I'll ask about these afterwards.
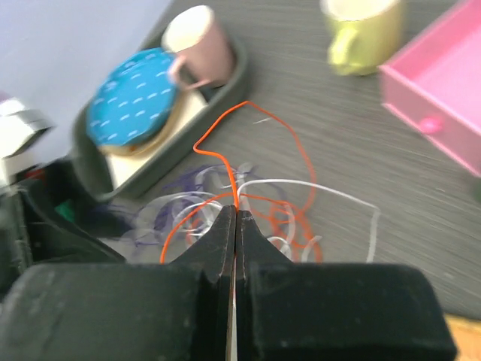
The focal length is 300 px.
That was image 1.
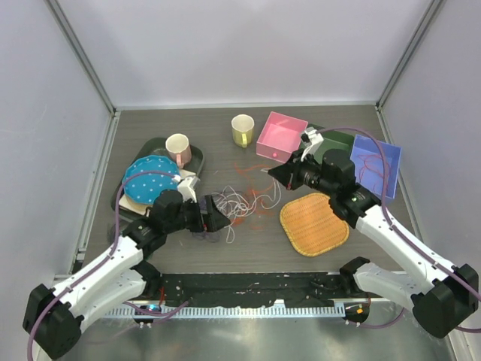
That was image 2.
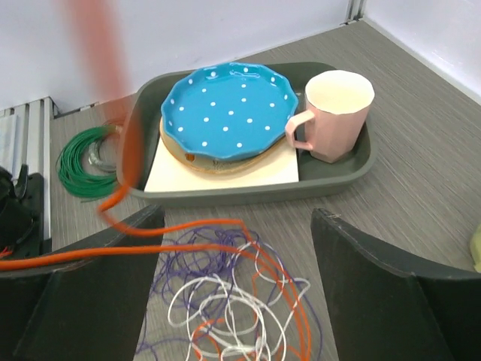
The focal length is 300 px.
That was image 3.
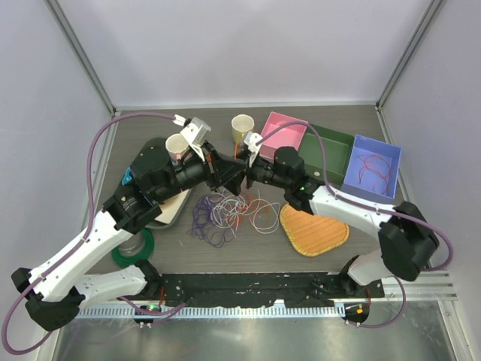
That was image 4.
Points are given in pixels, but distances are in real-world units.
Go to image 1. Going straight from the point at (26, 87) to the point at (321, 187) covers 65 centimetres.
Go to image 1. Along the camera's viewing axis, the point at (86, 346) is 3 centimetres out.
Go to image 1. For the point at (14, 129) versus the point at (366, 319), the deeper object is the point at (14, 129).
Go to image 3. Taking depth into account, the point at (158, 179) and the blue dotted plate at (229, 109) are 15 centimetres apart.
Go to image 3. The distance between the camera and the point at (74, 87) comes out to 61 centimetres.
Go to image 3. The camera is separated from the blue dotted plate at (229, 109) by 44 centimetres.
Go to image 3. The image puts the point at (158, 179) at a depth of 41 centimetres.
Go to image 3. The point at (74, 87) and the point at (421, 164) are 66 centimetres apart.
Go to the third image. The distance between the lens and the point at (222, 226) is 40 centimetres.
